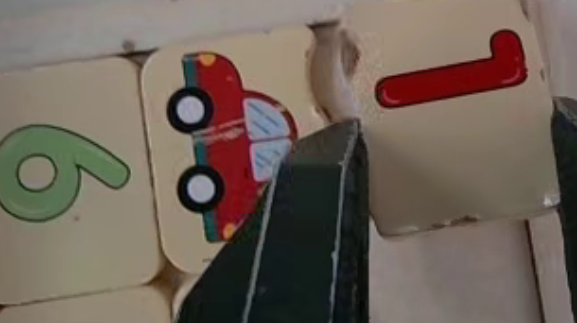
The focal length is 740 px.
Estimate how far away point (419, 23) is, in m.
0.101
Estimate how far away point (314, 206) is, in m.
0.075
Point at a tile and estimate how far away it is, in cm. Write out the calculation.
Position in the image: (53, 135)
Edge pixels: (45, 68), (73, 293)
Apparent size = √((73 - 45)² + (293 - 68)²) = 227 px
Real size ≈ 3.5 cm
Depth = focal length × real size / apparent size = 740 × 3.5 / 227 = 11.4 cm
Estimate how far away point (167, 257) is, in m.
0.113
